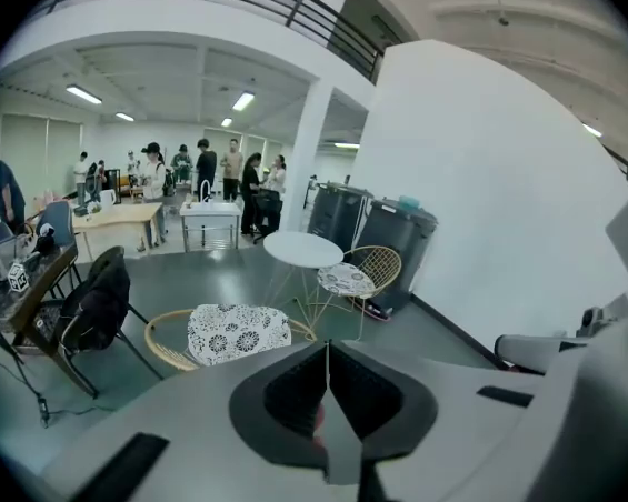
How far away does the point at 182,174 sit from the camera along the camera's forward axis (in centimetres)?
339.7

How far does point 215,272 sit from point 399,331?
1.965 metres

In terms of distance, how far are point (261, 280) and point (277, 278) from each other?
175 millimetres

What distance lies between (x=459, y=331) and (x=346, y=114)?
4.315 meters

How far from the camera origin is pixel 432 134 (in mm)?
1453

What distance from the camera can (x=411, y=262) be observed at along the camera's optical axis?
1328 millimetres

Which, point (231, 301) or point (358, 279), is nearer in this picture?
point (358, 279)

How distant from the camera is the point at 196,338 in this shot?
517 millimetres

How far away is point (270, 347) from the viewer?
591 millimetres

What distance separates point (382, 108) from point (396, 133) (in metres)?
0.581

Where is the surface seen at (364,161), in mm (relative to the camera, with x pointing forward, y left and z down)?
(2344, -751, -1393)

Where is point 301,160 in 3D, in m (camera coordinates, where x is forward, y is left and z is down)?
(2.096, 0.177, -1.212)

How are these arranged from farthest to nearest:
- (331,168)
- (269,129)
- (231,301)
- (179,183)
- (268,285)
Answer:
(331,168)
(269,129)
(179,183)
(268,285)
(231,301)

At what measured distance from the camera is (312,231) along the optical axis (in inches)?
86.30

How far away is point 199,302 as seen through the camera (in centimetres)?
126.0

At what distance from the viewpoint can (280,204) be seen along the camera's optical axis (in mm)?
2736

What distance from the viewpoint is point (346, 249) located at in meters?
2.136

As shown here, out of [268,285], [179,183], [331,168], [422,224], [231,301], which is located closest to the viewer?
[422,224]

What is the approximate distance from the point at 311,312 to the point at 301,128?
2283 millimetres

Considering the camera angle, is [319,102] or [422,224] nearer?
[422,224]

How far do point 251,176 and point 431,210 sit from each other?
115.09 inches

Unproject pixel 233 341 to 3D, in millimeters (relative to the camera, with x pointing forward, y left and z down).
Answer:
(587, 322, 355)

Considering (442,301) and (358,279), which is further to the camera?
(442,301)
